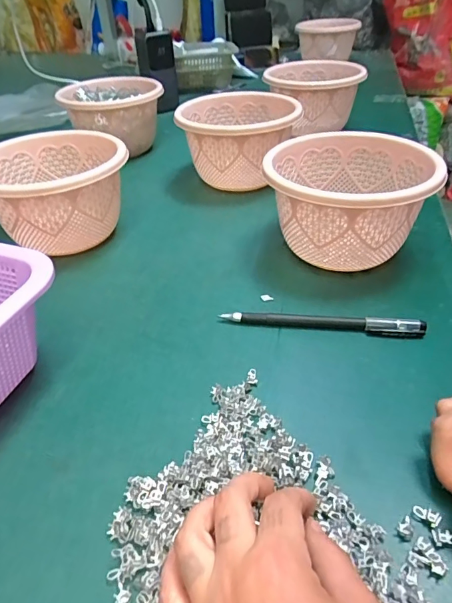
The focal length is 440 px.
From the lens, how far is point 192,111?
54.0 centimetres

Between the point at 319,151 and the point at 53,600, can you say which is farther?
the point at 319,151

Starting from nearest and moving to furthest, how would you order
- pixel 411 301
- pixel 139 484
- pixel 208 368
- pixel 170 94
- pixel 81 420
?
pixel 139 484 < pixel 81 420 < pixel 208 368 < pixel 411 301 < pixel 170 94

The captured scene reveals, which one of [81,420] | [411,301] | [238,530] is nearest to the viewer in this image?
[238,530]

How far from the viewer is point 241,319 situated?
0.343m

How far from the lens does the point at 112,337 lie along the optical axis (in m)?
0.341

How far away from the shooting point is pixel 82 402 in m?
0.291

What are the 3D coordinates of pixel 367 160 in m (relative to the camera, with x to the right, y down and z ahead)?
(0.140, -0.140, 0.429)

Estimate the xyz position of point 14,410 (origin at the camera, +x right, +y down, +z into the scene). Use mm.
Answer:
(-143, 73, 293)

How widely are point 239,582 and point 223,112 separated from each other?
0.538 metres

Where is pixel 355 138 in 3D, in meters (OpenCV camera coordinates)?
(0.126, -0.159, 0.423)

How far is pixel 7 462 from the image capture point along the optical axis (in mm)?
258

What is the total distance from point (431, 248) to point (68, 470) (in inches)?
14.37

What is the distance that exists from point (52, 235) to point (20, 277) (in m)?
0.119

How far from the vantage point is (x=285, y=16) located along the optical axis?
2.175m

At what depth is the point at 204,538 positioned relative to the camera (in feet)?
0.605

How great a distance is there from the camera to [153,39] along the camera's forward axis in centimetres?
71.4

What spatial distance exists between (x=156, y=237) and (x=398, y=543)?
1.131ft

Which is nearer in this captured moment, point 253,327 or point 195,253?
point 253,327

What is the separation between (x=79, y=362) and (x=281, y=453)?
0.166 metres

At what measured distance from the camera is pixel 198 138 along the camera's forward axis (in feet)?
1.579

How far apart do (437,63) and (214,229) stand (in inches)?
79.82

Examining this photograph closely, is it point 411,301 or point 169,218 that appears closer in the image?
point 411,301
